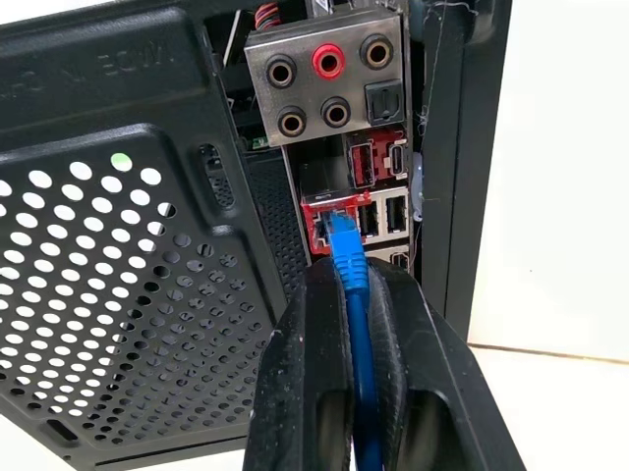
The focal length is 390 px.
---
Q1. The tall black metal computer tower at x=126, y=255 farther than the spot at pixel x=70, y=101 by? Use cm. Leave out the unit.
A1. 2.5

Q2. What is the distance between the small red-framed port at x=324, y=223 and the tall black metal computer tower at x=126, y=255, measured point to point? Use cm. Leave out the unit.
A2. 5.9

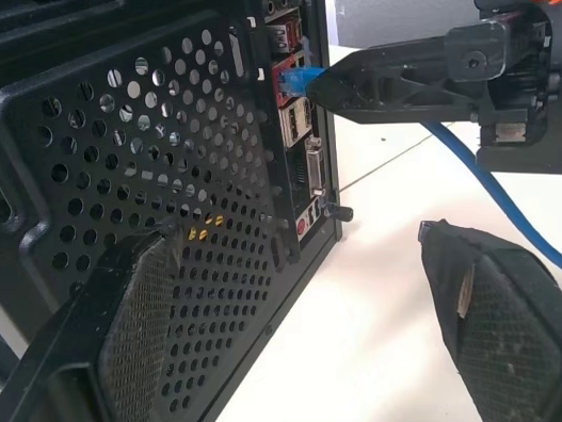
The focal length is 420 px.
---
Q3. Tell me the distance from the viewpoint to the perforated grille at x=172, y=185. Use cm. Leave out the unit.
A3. 15.2

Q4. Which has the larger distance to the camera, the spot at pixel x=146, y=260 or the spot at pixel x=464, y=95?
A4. spot at pixel x=464, y=95

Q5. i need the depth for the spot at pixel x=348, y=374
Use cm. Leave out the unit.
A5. 21.1

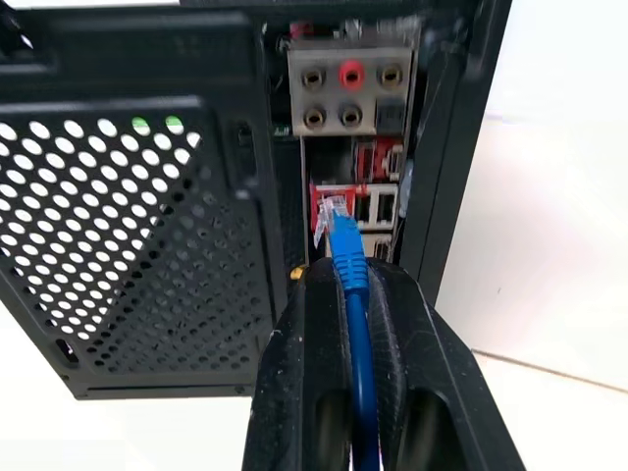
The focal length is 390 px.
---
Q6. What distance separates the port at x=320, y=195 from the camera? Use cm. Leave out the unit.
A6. 14.1

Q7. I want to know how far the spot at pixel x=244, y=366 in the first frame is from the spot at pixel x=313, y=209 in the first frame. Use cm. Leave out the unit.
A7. 7.5

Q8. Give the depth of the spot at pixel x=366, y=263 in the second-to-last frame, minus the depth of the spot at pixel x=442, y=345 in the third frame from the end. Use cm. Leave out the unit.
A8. 21.4

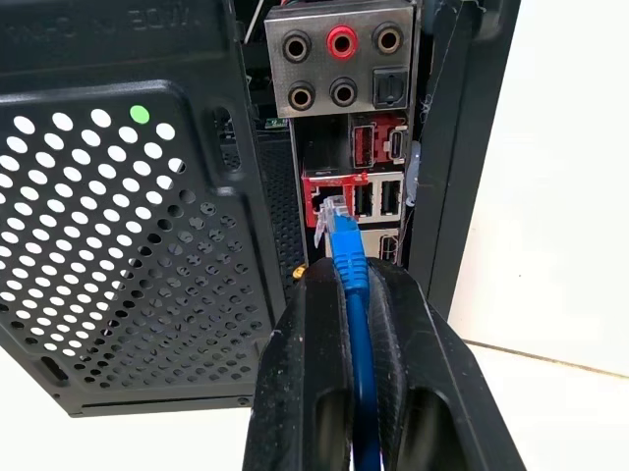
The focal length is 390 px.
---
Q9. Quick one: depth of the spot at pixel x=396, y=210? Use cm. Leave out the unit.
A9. 13.4

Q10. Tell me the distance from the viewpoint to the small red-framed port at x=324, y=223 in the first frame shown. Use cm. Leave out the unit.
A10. 11.9

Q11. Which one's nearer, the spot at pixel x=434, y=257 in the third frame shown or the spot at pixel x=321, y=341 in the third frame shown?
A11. spot at pixel x=321, y=341 in the third frame shown

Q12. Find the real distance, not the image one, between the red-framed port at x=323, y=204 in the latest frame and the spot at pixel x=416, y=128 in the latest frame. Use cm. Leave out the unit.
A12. 3.8

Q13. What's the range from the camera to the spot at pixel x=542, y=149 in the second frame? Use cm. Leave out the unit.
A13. 13.1

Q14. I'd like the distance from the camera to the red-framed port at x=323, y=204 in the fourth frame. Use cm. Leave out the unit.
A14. 13.1

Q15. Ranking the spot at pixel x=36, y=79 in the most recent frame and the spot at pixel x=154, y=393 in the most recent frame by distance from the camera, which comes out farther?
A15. spot at pixel x=154, y=393 in the most recent frame

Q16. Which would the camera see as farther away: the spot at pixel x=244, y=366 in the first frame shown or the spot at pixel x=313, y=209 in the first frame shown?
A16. spot at pixel x=244, y=366 in the first frame shown

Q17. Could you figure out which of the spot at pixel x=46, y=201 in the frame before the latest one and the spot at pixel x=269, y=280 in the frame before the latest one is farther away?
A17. spot at pixel x=269, y=280 in the frame before the latest one

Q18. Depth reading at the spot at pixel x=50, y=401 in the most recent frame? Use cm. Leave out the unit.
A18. 20.9

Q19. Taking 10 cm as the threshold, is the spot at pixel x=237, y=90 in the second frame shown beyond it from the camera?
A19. yes

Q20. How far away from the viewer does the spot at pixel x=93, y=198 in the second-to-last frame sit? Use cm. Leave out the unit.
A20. 13.5

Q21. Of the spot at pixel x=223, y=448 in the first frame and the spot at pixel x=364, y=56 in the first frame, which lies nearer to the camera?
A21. spot at pixel x=364, y=56 in the first frame

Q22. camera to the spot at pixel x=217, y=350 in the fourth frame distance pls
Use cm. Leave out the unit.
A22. 17.4

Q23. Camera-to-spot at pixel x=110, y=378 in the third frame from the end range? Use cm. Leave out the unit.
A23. 6.1

